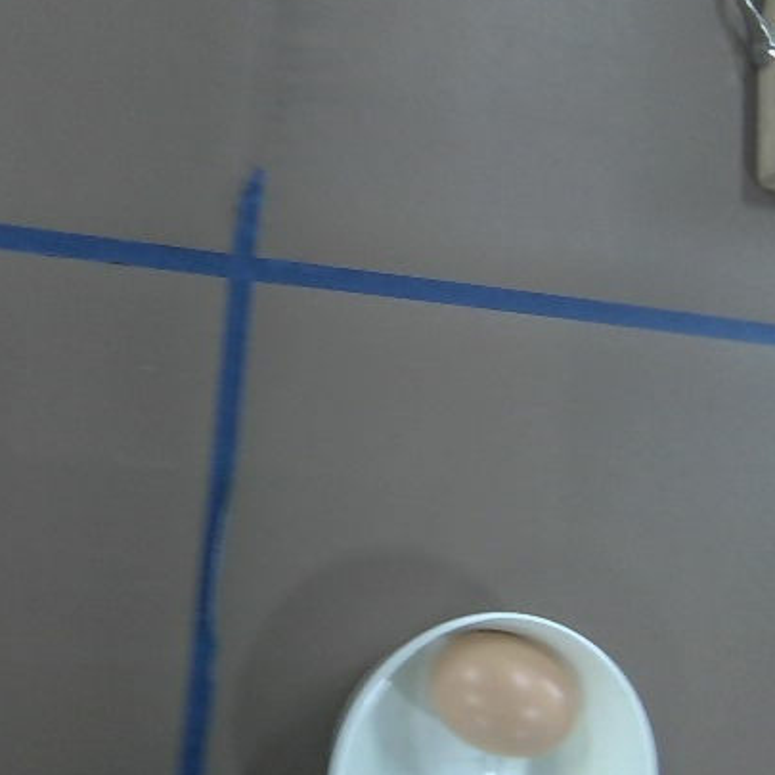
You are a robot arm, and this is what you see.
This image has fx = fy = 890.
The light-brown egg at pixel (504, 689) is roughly 54 mm across.
